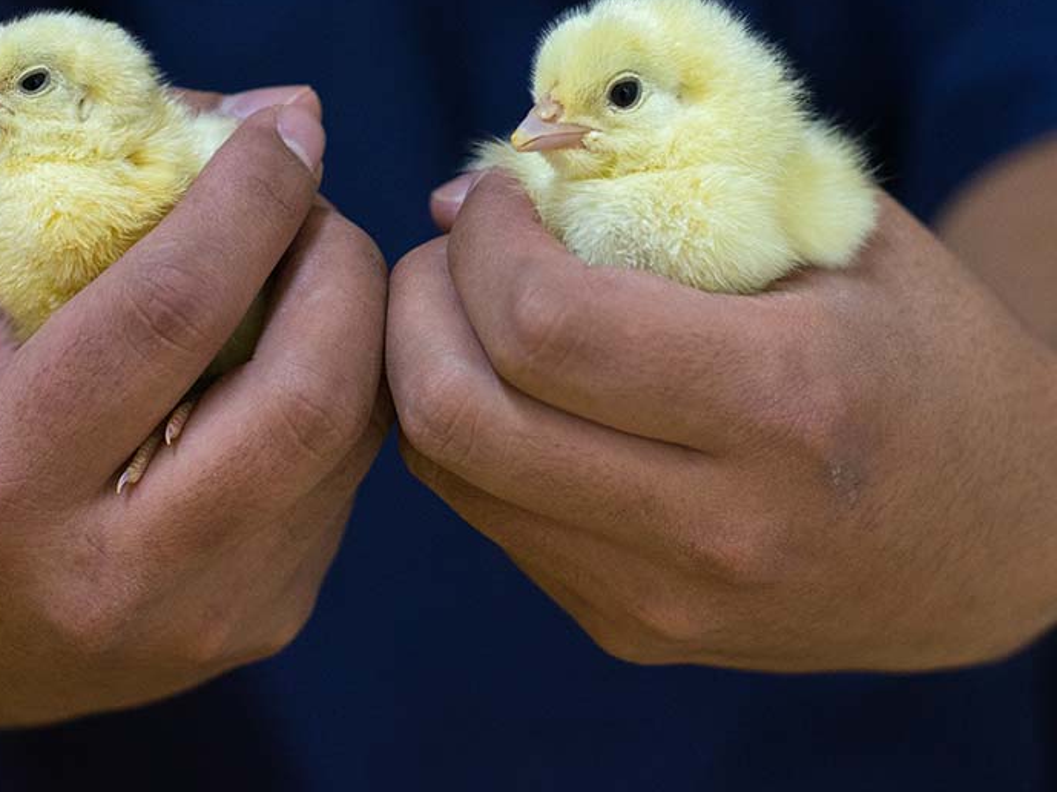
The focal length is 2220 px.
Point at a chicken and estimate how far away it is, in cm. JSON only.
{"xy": [75, 169], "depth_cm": 37.4}
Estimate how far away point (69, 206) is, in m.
0.369
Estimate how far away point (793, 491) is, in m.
0.359
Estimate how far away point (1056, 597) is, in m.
0.414
